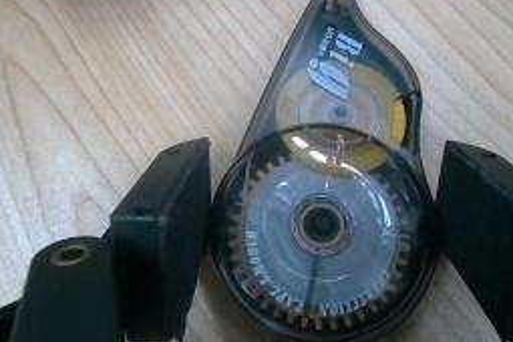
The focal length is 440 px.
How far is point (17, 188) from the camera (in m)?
0.110
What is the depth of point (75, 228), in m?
0.107
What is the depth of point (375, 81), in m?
0.092
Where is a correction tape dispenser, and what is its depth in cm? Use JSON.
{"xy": [328, 206], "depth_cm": 8.2}
